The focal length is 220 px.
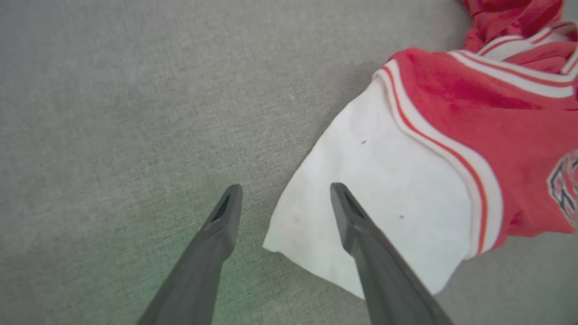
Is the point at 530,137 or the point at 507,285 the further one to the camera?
the point at 507,285

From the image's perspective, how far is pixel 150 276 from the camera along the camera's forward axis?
11.4 centimetres

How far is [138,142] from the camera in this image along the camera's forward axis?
0.130 meters

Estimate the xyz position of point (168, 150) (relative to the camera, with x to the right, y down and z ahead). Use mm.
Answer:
(-71, -3, 132)

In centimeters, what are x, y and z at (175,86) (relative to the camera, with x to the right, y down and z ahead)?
(-7.2, -4.5, 14.4)

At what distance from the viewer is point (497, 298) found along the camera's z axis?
0.516ft

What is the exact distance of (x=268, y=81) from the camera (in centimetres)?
15.6

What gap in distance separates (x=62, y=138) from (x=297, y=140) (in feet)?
0.455

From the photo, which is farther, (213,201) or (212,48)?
(212,48)

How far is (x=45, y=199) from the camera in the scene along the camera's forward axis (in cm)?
11.4

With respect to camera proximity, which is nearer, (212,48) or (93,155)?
(93,155)

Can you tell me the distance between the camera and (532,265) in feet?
0.558

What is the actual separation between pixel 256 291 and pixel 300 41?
17.2cm

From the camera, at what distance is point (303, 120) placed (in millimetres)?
153

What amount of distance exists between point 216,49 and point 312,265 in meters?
0.156

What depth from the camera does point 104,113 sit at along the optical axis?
13.2cm

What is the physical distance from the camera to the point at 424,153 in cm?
13.9

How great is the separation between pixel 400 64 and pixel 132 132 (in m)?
0.176

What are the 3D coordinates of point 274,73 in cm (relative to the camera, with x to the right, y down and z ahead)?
(-0.9, -5.9, 15.9)

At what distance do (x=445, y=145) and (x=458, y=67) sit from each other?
0.056m

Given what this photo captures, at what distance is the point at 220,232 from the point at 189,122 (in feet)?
0.289
